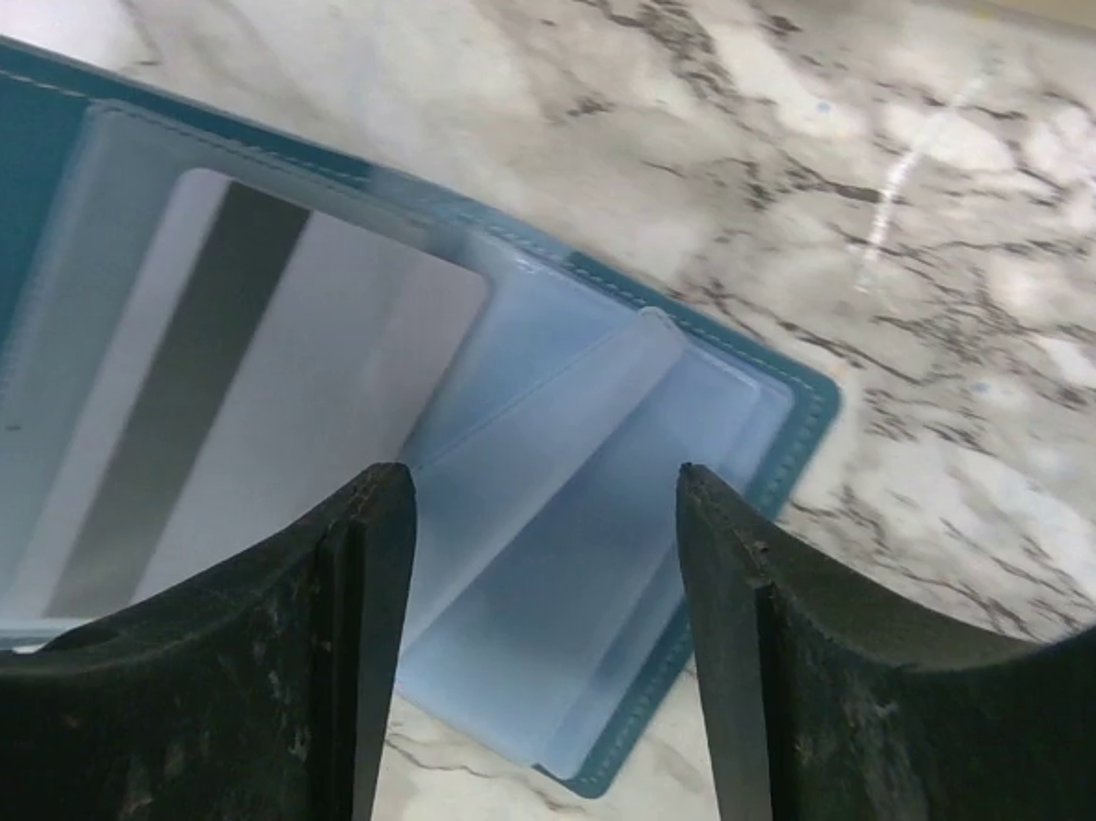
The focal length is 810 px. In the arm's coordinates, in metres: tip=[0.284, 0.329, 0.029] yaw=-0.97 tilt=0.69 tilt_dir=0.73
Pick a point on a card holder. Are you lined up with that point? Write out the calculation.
Card holder: at (2, 169)
Spot straight below the gripper: (548, 469)
Error right in the image ≈ -0.058 m
Error up in the image ≈ 0.055 m
Image right, in the arm's axes = (cos(yaw), sin(yaw)) = (cos(-0.97), sin(-0.97)) = (0.565, -0.825)
Image up, in the arm's axes = (-sin(yaw), cos(yaw)) = (0.825, 0.565)
Move = error right × image right + error up × image up = -0.058 × (0.565, -0.825) + 0.055 × (0.825, 0.565) = (0.013, 0.079) m
New position = tip + move = (0.284, 0.329) + (0.013, 0.079) = (0.297, 0.408) m
Distance to move = √(0.013² + 0.079²) = 0.080 m
Lined up (within 0.02 m)? 0.080 ≥ 0.02, so no
